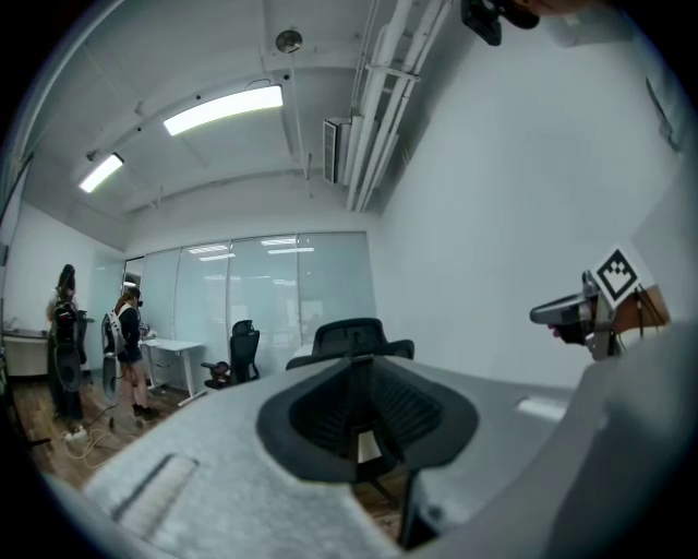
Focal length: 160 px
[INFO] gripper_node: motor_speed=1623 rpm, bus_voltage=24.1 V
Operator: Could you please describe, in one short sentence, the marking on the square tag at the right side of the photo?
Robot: It has a blocky black-and-white pattern with a white border.
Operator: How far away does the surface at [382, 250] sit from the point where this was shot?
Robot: 2.42 metres.
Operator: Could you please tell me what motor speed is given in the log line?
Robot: 1623 rpm
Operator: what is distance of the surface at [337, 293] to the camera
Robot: 2.22 metres.
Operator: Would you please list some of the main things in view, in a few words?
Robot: Office chairs, desk, glass panels, ceiling lights, pipes, people
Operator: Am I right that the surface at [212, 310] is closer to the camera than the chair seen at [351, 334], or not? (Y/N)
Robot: N.
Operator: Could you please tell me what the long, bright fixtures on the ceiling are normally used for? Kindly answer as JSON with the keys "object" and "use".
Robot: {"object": "ceiling light", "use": "lighting up the room"}
